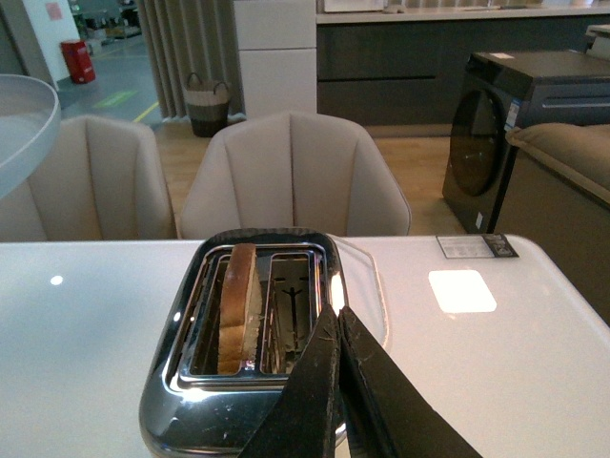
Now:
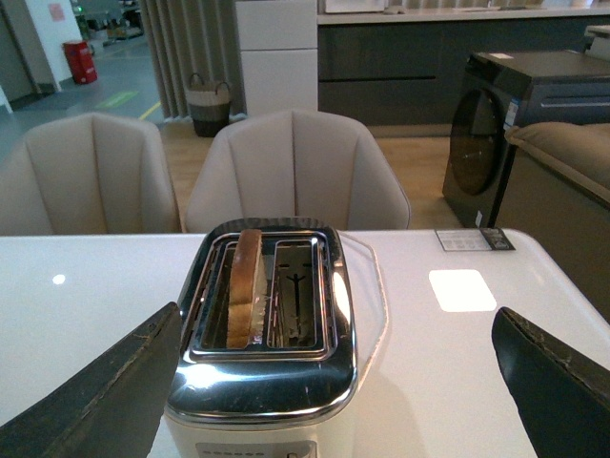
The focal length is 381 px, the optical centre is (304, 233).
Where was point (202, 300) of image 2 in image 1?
[192, 319]
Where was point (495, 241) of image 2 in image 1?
[498, 248]
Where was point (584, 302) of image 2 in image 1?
[590, 312]
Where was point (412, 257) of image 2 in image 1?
[412, 264]
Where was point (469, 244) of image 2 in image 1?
[471, 251]
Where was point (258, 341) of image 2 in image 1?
[251, 366]
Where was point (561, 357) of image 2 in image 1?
on the gripper
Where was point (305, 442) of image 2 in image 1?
out of view
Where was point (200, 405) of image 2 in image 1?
[187, 440]
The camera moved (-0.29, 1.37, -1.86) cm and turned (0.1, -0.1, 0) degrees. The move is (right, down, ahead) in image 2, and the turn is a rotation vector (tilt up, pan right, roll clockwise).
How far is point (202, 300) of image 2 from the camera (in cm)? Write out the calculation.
Match in image 1: (192, 319)
Lens distortion: small
With the camera's turn undone = (192, 319) rotated by (-0.1, 0.1, 0) degrees = (193, 320)
Disparity in y = 320 − 300 = 20 px
Pixels from centre = 320 − 233 = 87 px
Depth = (focal length × move down − pixels from centre × move ahead) / disparity = (381 × 1.37 − 87 × (-1.86)) / 20 = (521.97 − (-161.82)) / 20 = 683.79 / 20 = 34.2 cm
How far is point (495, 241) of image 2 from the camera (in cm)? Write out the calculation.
Match in image 1: (498, 248)
Lens distortion: small
With the camera's turn undone = (498, 248) rotated by (-0.1, 0.1, 0) degrees = (499, 249)
Disparity in y = 249 − 241 = 8 px, too small to triangulate
Depth by eye ≈ 72.7 cm
